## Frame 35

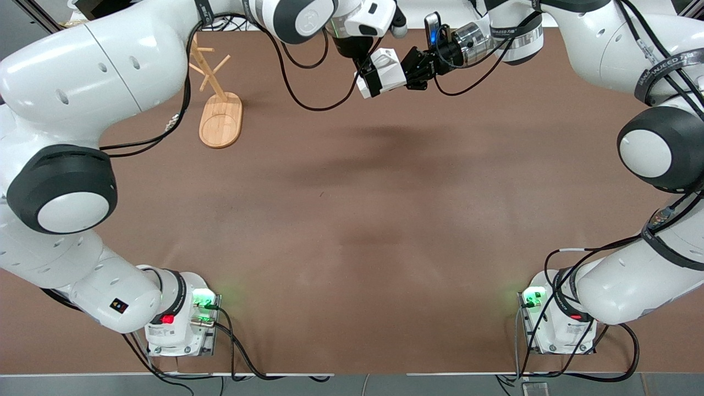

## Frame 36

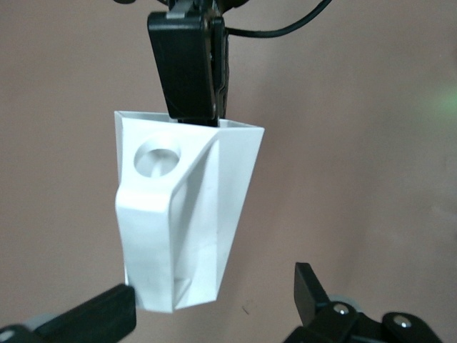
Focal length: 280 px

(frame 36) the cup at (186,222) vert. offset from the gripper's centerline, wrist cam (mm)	up 31
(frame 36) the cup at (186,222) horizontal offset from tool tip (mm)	left 17
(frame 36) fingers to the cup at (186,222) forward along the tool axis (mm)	12
